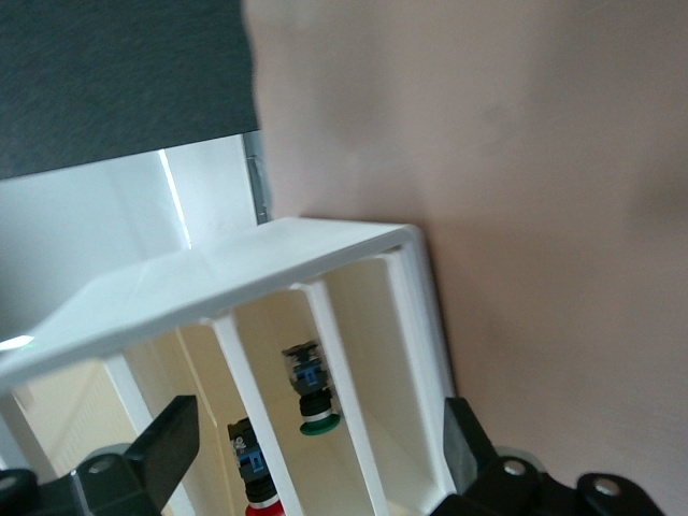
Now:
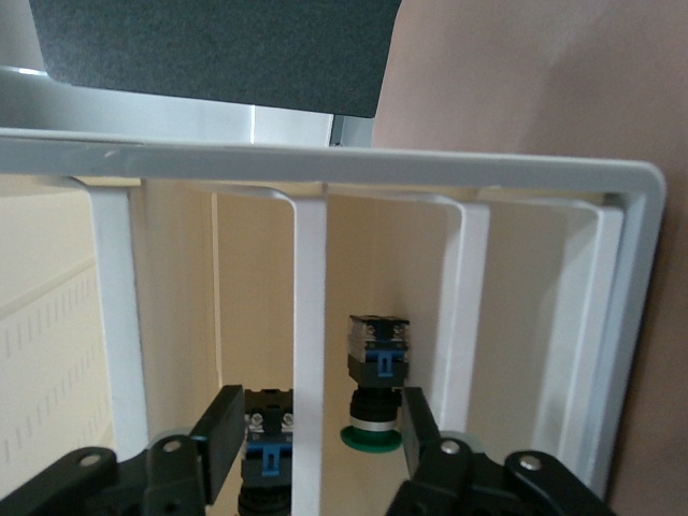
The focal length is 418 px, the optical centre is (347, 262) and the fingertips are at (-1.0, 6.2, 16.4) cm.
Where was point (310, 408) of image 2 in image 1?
[262, 424]
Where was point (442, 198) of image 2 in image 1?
[296, 284]
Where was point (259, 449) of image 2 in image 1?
[247, 458]
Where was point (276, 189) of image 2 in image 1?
[202, 318]
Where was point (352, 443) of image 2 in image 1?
[309, 432]
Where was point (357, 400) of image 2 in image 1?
[304, 404]
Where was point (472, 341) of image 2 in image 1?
[342, 354]
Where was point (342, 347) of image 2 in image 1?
[283, 374]
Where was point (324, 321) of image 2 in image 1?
[252, 375]
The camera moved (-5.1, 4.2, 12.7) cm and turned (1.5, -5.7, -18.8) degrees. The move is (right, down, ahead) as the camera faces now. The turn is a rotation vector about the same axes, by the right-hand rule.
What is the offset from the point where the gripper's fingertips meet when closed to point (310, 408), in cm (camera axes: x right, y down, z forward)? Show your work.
Same point in image 1: (262, 424)
Lens distortion: small
Without the rotation = (262, 424) rotated by (-1.5, 5.7, 18.8) degrees = (255, 404)
Parallax in x = 255 - 310 = -55 px
Pixels from centre = 255 - 347 = -92 px
Depth = (focal length * move right - pixels from centre * move ahead) / parallax = (418 * (-5.1) - (-92) * 12.7) / (-55) = (-2131.8 - (-1168.4)) / (-55) = -963.4 / (-55) = 17.5 cm
Right of the camera = (x - centre x) * depth / focal length = (310 - 347) * 17.5 / 418 = -1.5 cm
Down from the camera = (y - centre y) * depth / focal length = (408 - 262) * 17.5 / 418 = 6.1 cm
Offset = (right, down, depth) - fingertips = (-1.5, 6.1, 17.5) - (-1.0, 6.2, 16.4) = (-0.5, -0.1, 1.1) cm
Between the fingers? maybe
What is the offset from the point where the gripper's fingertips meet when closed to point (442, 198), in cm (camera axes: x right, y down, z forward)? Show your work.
Same point in image 1: (296, 284)
Lens distortion: small
Without the rotation = (296, 284) rotated by (-1.5, 5.7, 18.8) degrees = (331, 284)
Parallax in x = 331 - 442 = -111 px
Pixels from centre = 331 - 347 = -16 px
Depth = (focal length * move right - pixels from centre * move ahead) / parallax = (418 * (-5.1) - (-16) * 12.7) / (-111) = (-2131.8 - (-203.2)) / (-111) = -1928.6 / (-111) = 17.4 cm
Right of the camera = (x - centre x) * depth / focal length = (442 - 347) * 17.4 / 418 = 4.0 cm
Down from the camera = (y - centre y) * depth / focal length = (198 - 262) * 17.4 / 418 = -2.7 cm
Offset = (right, down, depth) - fingertips = (4.0, -2.7, 17.4) - (-1.0, 6.2, 16.4) = (5.0, -8.9, 1.0) cm
Between the fingers? no
